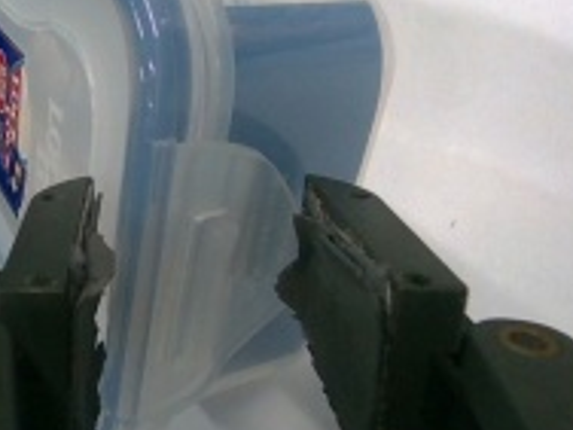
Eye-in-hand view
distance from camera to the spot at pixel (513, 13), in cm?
17.5cm.
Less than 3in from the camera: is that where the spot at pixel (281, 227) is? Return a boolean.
False
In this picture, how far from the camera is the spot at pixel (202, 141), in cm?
8.8cm.
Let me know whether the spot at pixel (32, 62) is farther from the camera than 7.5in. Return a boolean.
False
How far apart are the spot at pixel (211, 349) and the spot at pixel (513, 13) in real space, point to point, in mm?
115mm.
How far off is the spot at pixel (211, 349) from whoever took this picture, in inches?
4.6in.
